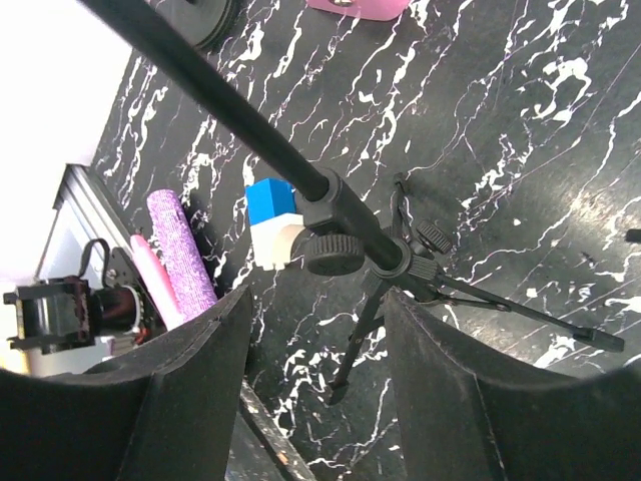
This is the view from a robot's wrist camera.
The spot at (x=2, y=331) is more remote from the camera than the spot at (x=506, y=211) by 129 millimetres.
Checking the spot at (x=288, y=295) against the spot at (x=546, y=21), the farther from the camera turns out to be the spot at (x=288, y=295).
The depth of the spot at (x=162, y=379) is 67 millimetres.
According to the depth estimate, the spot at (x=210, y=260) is 455 millimetres from the camera.
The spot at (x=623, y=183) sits 235 millimetres from the camera.
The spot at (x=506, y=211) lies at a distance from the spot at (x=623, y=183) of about 67 millimetres.
